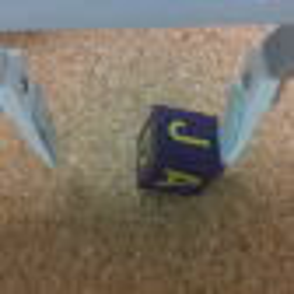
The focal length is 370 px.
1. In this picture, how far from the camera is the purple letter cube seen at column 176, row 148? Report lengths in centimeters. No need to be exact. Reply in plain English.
About 19cm.
